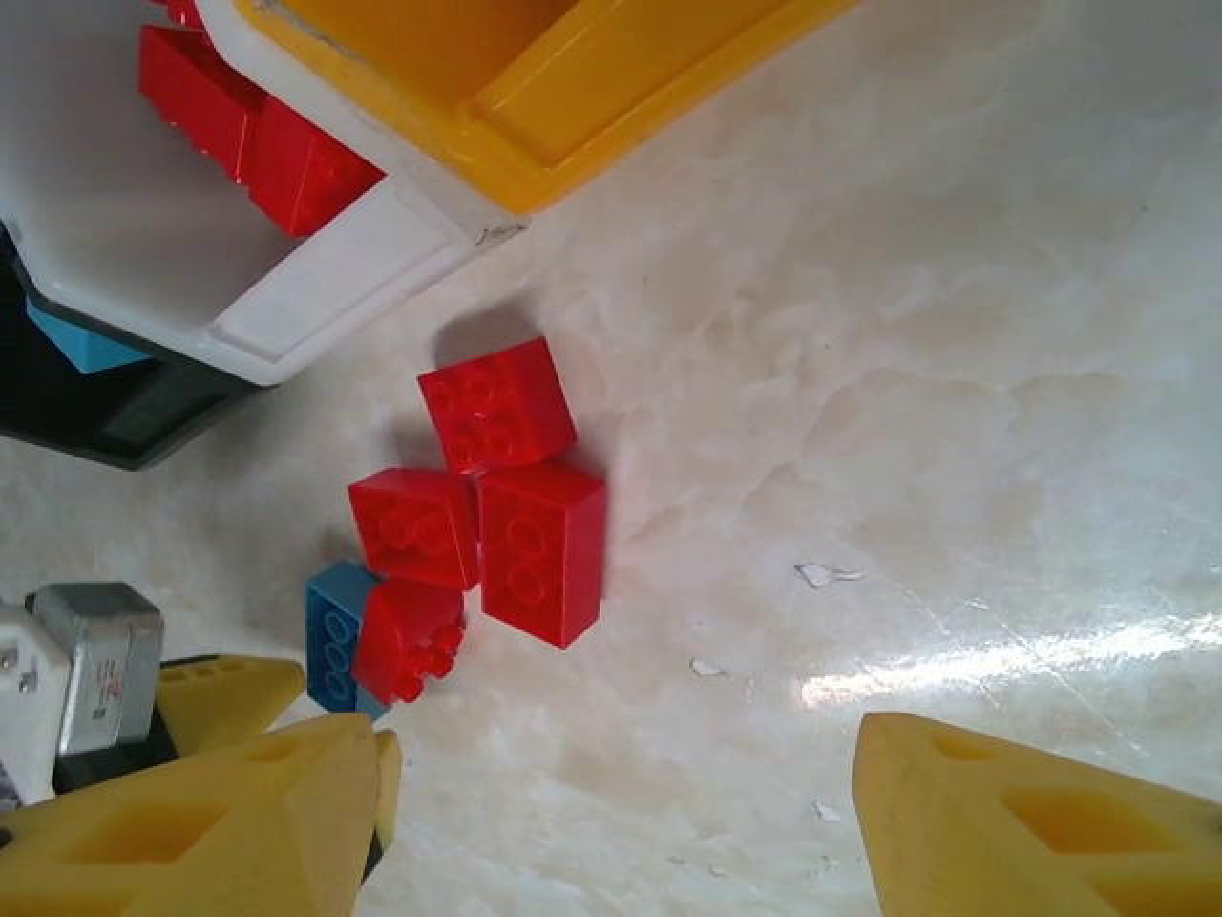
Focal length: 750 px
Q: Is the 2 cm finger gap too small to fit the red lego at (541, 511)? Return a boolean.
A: true
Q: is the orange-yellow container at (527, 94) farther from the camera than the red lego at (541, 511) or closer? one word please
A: closer
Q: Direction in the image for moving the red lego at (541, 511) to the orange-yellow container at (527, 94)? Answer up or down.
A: up
